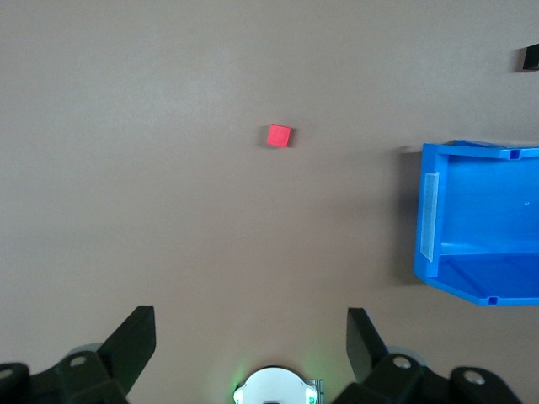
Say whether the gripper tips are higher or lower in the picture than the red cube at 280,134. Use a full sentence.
The gripper tips are lower in the picture.
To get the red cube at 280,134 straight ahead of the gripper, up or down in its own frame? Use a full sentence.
For pointing at the red cube at 280,134, the required vertical shift in the gripper frame is up.
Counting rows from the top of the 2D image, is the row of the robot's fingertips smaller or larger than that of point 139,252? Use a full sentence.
The row number is larger for the robot's fingertips.
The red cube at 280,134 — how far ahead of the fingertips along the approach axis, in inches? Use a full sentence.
The gripper's remaining advance to be level with the red cube at 280,134 is 15.8 inches.
